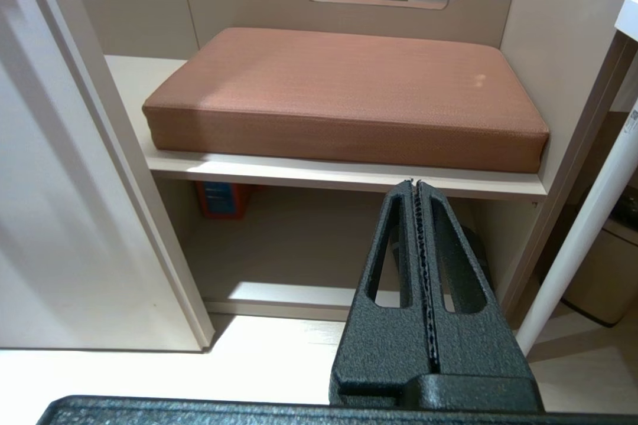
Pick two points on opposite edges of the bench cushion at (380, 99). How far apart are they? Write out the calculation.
Physical span ≈ 67.6 cm
Endpoints: (160, 85), (537, 110)
Span in the image = √((537 - 160)² + (110 - 85)²) = 378 px
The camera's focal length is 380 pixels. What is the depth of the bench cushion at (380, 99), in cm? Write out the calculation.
Depth = focal length · physical span / span in the image = 380 · 67.6 / 378 = 68.0 cm
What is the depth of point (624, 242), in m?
0.81
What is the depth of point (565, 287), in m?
0.68
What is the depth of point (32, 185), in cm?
54.5
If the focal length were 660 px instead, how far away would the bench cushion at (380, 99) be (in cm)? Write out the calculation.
Depth = focal length · physical span / span in the image = 660 · 67.6 / 378 = 118.0 cm
